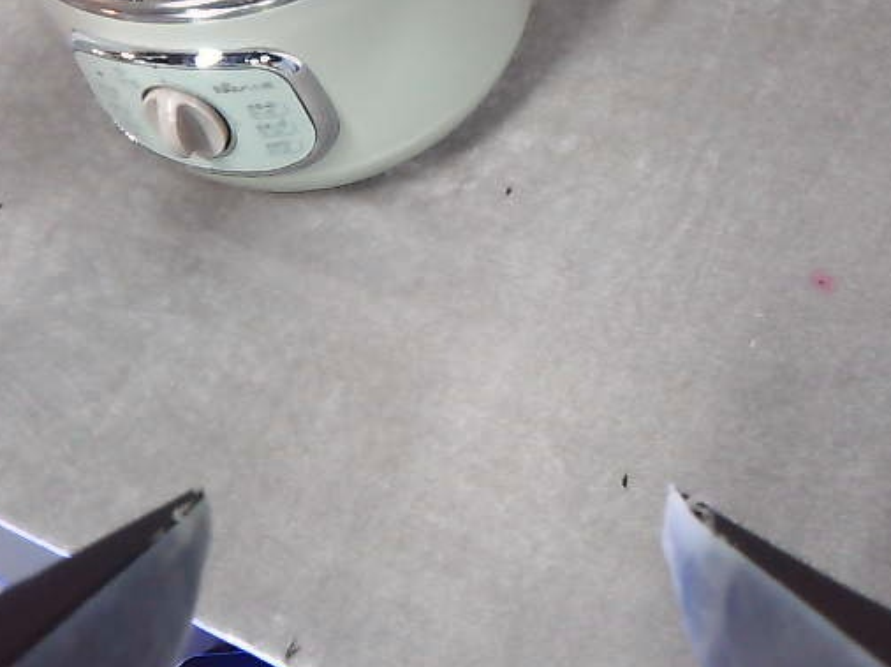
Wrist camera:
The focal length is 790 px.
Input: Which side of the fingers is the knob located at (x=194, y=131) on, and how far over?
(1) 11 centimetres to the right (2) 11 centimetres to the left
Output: (2)
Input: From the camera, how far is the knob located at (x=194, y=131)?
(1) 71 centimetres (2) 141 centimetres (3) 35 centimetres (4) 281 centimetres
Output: (3)
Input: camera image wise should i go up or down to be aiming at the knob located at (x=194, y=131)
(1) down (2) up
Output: (2)
